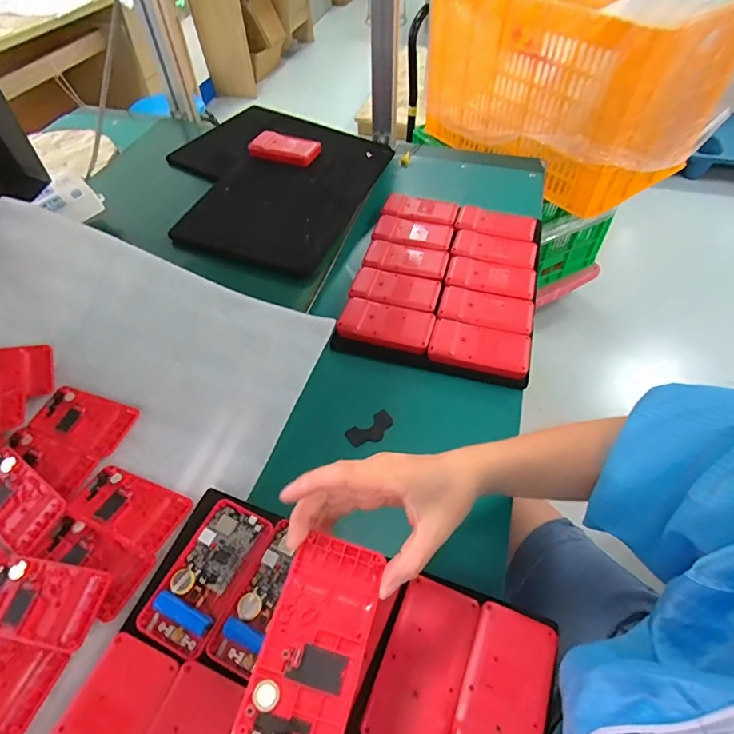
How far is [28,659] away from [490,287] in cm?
62.2

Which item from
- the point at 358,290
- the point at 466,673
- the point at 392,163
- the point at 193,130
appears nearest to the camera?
the point at 466,673

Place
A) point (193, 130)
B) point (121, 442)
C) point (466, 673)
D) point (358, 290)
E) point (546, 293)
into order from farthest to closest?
point (546, 293) → point (193, 130) → point (358, 290) → point (121, 442) → point (466, 673)

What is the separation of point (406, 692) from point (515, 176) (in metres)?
0.857

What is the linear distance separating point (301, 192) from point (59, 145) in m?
0.582

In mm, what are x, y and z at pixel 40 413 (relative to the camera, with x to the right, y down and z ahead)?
(-380, 54, 522)

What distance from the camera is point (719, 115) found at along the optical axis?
3.963 feet

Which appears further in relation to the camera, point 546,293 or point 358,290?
point 546,293

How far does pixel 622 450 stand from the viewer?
0.377m

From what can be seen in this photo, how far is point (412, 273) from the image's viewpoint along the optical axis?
639 mm

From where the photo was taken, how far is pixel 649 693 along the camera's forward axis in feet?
0.790

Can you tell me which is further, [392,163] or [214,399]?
[392,163]

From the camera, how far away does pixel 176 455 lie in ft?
1.596

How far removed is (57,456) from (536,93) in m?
1.199

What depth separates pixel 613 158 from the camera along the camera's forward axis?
3.291 ft

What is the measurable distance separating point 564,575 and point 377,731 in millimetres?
348

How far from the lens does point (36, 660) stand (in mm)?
365

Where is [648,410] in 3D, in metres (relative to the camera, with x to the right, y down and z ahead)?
(0.252, 0.039, 0.401)

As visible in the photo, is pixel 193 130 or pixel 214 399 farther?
pixel 193 130

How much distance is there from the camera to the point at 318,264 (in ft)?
2.137

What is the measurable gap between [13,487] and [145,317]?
22.6 cm

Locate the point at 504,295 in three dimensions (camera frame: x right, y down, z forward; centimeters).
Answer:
(18.7, -9.8, 61.3)

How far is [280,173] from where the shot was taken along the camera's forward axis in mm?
755
